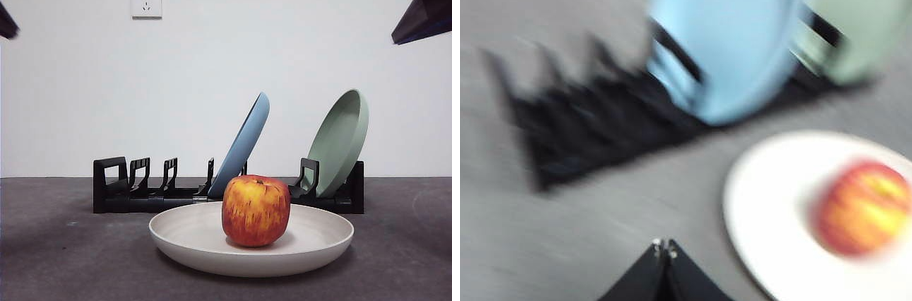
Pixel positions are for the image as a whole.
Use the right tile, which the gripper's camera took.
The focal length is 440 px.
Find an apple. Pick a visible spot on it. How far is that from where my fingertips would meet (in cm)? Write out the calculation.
Where the fingertips would meet: pixel (664, 254), depth ~ 13.3 cm
Apple: pixel (864, 209), depth ~ 32.6 cm
Forward = object depth - fingertip depth = 32.6 - 13.3 = 19.3 cm
Right of the fingertips ~ 14.6 cm
Down from the fingertips ~ 0.5 cm
Straight-line distance = sqrt(forward**2 + right**2 + down**2) = sqrt(19.3**2 + 14.6**2 + 0.5**2) = 24.2 cm
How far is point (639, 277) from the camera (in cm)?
10.4
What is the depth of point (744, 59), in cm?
42.6
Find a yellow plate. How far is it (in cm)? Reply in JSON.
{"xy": [784, 253], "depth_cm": 36.2}
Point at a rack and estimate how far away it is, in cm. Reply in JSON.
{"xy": [590, 121], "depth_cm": 44.1}
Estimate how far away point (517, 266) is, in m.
0.352
